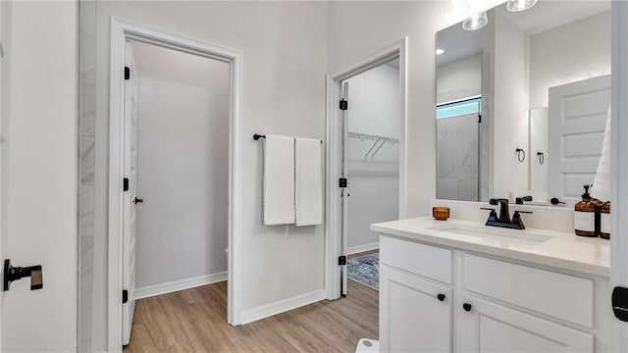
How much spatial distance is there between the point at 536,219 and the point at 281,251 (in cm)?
174

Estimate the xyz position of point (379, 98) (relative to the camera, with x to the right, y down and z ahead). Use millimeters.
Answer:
(954, -1140, 4312)

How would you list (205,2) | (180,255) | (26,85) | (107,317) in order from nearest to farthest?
(26,85), (107,317), (205,2), (180,255)

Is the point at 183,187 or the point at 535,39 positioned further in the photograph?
the point at 183,187

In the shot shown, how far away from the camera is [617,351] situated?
52 centimetres

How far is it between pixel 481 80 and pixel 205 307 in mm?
2623

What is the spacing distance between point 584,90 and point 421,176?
886 mm

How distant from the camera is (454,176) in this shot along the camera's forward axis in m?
1.79

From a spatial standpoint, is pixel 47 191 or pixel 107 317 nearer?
pixel 47 191

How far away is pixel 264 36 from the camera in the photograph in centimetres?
235

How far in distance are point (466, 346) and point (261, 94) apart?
2.02 meters

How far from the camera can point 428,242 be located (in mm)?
1287

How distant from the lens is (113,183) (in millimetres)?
1771

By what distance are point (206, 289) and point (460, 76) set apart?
280 cm

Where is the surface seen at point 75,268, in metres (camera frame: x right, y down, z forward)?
(-0.78, 0.30, 0.97)

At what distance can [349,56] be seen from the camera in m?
2.48

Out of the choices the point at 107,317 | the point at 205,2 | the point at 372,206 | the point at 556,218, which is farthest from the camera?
the point at 372,206

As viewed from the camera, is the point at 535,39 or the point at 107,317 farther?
the point at 107,317

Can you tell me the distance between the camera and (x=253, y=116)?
7.46 feet

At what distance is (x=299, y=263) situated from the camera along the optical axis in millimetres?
2547

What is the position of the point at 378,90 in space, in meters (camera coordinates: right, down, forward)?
(0.94, -1.25, 4.30)

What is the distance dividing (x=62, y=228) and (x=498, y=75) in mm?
2066

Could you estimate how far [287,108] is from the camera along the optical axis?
2461 millimetres
